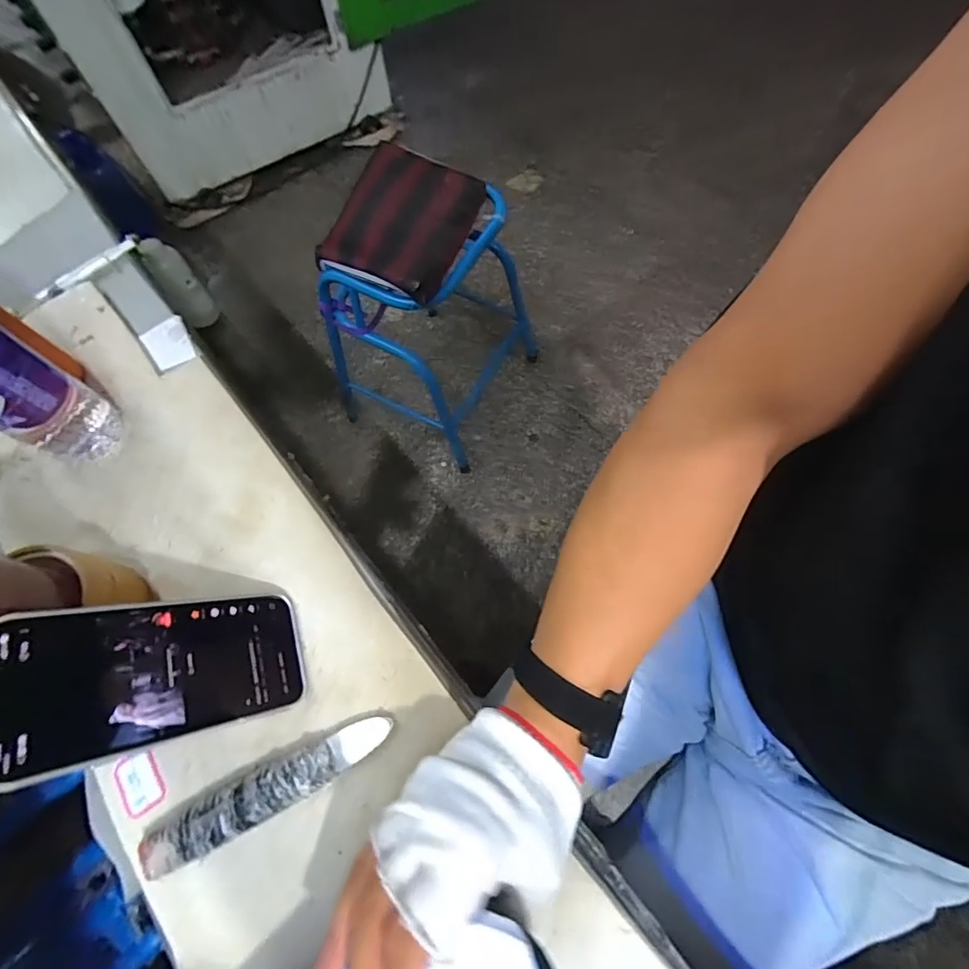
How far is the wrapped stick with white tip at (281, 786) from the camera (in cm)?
31.5
